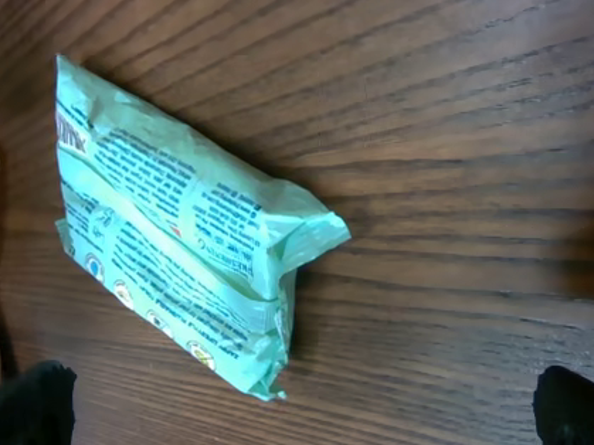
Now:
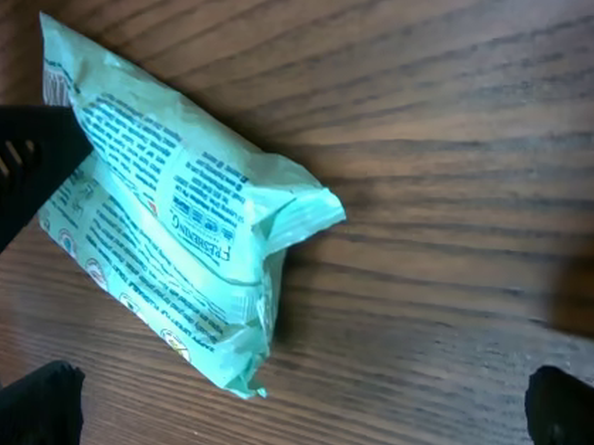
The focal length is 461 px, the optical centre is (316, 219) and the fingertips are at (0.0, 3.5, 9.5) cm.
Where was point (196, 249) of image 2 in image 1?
[222, 265]
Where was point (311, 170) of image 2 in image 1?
[313, 192]
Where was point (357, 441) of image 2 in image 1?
[368, 439]
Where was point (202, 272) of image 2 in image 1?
[224, 287]
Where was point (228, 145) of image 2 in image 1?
[239, 174]
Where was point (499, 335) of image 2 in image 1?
[493, 334]
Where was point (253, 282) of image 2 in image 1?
[270, 298]
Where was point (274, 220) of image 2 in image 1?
[286, 242]
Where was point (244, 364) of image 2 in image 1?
[264, 371]
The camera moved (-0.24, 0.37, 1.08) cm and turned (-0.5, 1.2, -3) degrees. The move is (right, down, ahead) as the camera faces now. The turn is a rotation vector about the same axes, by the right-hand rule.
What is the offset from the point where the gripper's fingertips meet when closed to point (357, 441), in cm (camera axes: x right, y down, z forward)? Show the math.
Match in image 1: (368, 439)
Lens distortion: small
With the camera's turn undone = (368, 439) rotated by (0.5, -1.2, 3) degrees = (347, 436)
Shift in x = 347 - 357 = -10 px
Pixels from centre = 347 - 316 = 31 px
Depth = (focal length * move right - pixels from centre * move ahead) / shift = (461 * (-0.24) - 31 * 1.08) / (-10) = (-110.64 - 33.48) / (-10) = -144.12 / (-10) = 14.4 cm
Right of the camera = (x - centre x) * depth / focal length = (357 - 316) * 14.4 / 461 = 1.3 cm
Down from the camera = (y - centre y) * depth / focal length = (441 - 219) * 14.4 / 461 = 6.9 cm
Offset = (right, down, depth) - fingertips = (1.3, 6.9, 14.4) - (0.0, 3.5, 9.5) = (1.3, 3.4, 4.9) cm
Between the fingers? no
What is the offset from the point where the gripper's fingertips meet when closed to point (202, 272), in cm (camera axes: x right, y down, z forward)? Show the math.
Match in image 1: (224, 287)
Lens distortion: small
With the camera's turn undone = (224, 287) rotated by (0.5, -1.2, 3) degrees = (211, 278)
Shift in x = 211 - 202 = 9 px, too small to triangulate
Depth ≈ 12.7 cm
Right of the camera = (x - centre x) * depth / focal length = (202 - 316) * 12.7 / 461 = -3.1 cm
Down from the camera = (y - centre y) * depth / focal length = (272 - 219) * 12.7 / 461 = 1.5 cm
Offset = (right, down, depth) - fingertips = (-3.1, 1.5, 12.7) - (0.0, 3.5, 9.5) = (-3.1, -2.0, 3.2) cm
Between the fingers? no
